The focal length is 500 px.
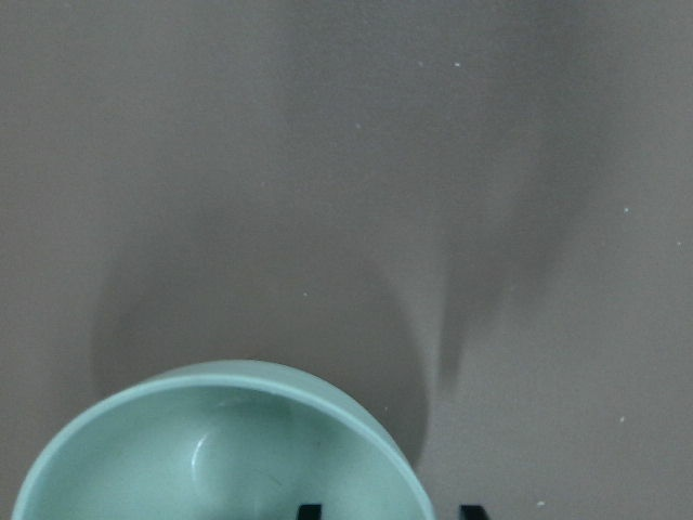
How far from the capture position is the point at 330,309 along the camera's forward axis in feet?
0.637

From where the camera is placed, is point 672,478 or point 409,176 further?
point 672,478

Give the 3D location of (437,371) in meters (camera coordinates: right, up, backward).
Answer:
(0.036, -0.045, -0.198)

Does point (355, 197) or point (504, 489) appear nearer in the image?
point (355, 197)

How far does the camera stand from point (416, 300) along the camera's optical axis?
0.193 metres

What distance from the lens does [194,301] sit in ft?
0.639

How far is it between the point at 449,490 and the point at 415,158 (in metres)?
0.136

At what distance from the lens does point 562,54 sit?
17.5 centimetres

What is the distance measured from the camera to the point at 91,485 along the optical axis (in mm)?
172

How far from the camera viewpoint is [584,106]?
17.9cm

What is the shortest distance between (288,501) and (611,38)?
0.214m

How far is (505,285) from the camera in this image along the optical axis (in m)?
0.191

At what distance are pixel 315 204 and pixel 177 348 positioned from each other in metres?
0.080

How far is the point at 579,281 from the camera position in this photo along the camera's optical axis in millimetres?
190

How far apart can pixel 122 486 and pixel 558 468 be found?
171 mm

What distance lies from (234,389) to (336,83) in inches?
4.71

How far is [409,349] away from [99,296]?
123 mm

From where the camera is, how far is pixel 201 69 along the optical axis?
0.585 ft

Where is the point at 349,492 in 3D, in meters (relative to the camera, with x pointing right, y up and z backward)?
(0.001, -0.094, -0.201)

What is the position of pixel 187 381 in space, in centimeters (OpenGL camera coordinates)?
(-4.7, -3.6, -14.8)

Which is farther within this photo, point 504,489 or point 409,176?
point 504,489
